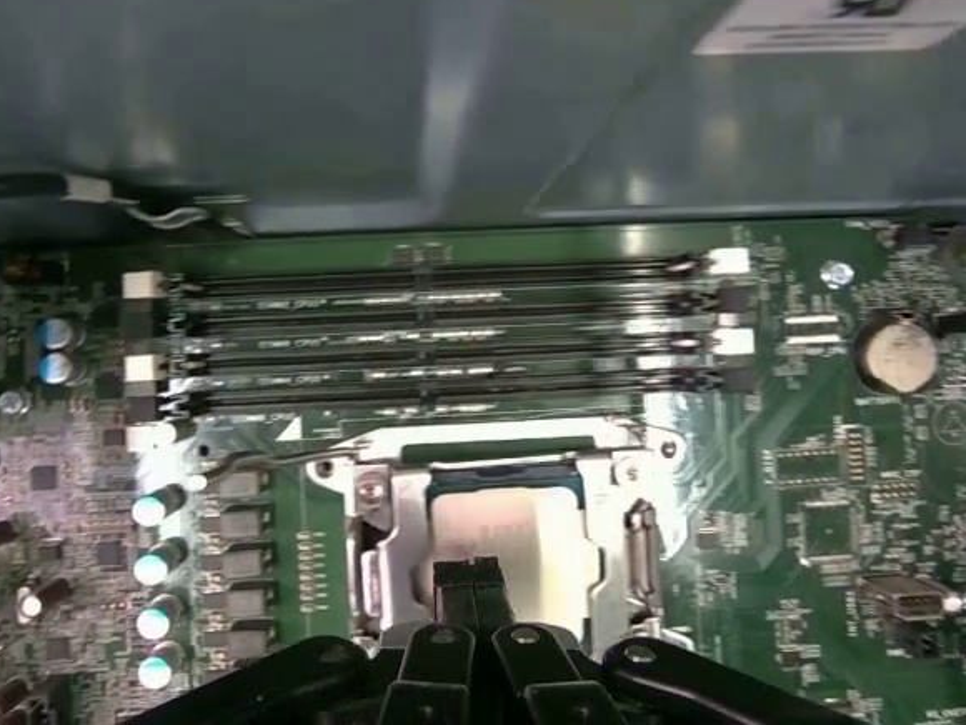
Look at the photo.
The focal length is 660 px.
Q: I need the width of the coin battery. (Unit: inches) Number only.
A: 0.9
Q: Find the distance between the socket and the camera. (Unit: inches) Number only.
A: 6.8
Q: How far would I have to move to get from the cpu cover located at (x=385, y=500) to the socket located at (x=508, y=545) in a straight line? (Unit: inches) Number only.
A: 1.3
